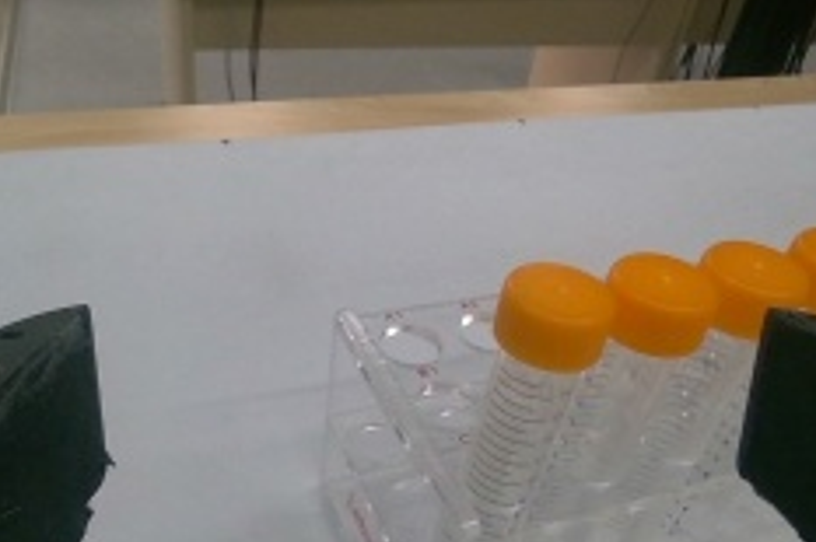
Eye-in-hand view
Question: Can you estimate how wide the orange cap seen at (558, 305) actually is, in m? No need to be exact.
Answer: 0.02 m.

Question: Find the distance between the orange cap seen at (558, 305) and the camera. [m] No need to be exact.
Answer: 0.14 m.

